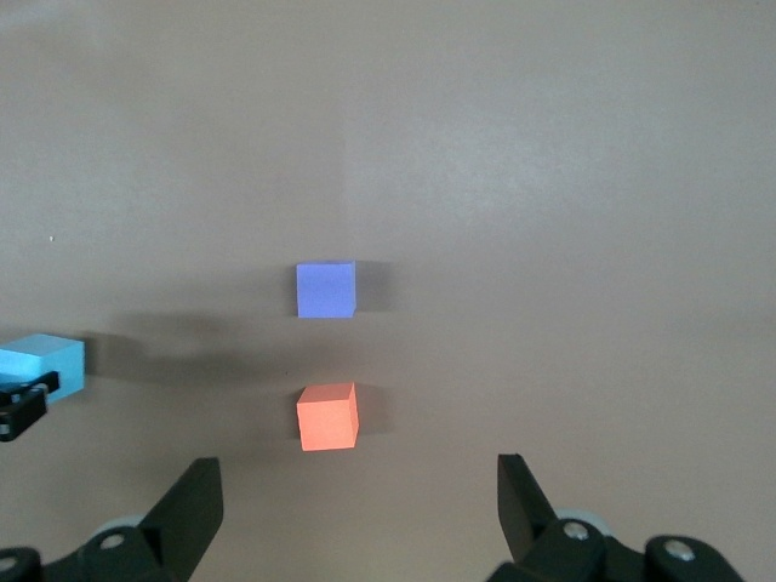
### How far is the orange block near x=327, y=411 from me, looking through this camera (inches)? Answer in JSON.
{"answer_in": 21.4}

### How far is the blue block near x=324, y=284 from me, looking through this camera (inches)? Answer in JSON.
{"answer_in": 20.4}

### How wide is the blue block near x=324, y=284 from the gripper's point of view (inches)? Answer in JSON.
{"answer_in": 2.5}

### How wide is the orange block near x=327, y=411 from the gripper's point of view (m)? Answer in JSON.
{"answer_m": 0.068}

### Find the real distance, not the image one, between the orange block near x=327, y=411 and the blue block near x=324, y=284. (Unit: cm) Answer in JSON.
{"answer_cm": 14.9}

